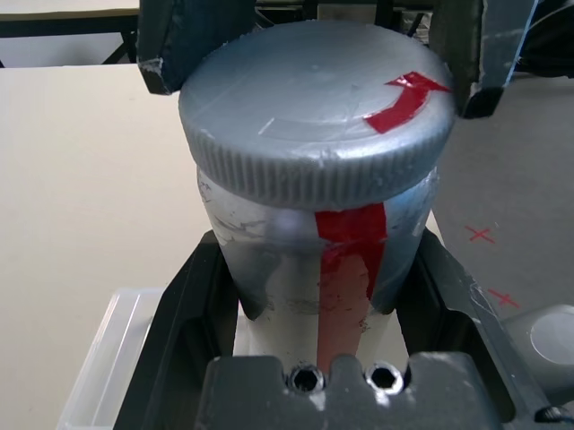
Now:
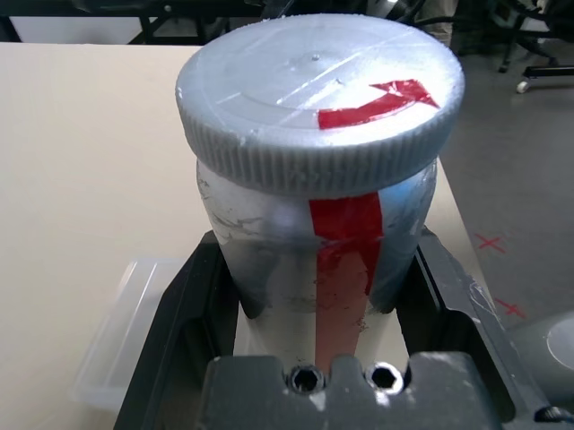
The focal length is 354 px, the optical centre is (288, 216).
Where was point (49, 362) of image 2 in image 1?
[36, 403]
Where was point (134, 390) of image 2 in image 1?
on the gripper
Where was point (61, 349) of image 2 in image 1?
[47, 389]
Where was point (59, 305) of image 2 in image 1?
[45, 343]
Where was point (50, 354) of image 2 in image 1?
[37, 394]
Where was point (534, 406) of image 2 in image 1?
on the gripper
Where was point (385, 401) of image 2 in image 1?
on the gripper
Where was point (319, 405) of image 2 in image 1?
on the gripper
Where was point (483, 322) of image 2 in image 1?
on the gripper
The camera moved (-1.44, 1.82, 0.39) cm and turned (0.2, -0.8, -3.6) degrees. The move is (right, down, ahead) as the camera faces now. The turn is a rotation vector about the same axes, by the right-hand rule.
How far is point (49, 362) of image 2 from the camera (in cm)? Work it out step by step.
Match in image 1: (36, 403)
Lens distortion: small
Corrected for the turn = (36, 403) rotated by (-0.2, 0.8, 3.6) degrees = (32, 387)
Parallax in y = 387 - 362 = 25 px
Pixels from centre = 387 - 216 = 171 px
Depth = (focal length · move down - pixels from centre · move ahead) / parallax = (354 · 1.82 - 171 · 0.39) / 25 = (644.28 - 66.69) / 25 = 577.59 / 25 = 23.1 cm
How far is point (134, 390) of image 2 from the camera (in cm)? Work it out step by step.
Match in image 1: it moves with the camera, so can't triangulate
Estimated depth ≈ 7.4 cm
